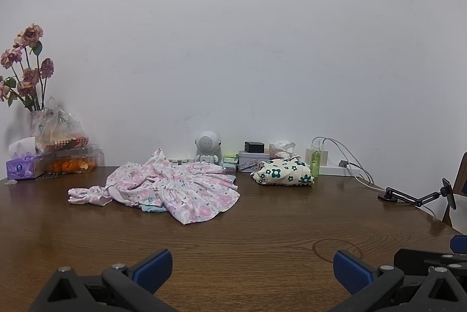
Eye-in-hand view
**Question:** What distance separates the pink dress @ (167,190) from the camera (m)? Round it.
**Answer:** I'd say 0.48 m.

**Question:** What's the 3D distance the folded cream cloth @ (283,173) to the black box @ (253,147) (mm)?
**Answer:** It's about 214 mm.

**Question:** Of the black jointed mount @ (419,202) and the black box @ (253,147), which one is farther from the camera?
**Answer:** The black box is the more distant one.

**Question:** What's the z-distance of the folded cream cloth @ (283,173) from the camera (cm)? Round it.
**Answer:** It's roughly 66 cm from the lens.

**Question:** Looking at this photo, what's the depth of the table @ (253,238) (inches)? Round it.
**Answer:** It's 15 in away.

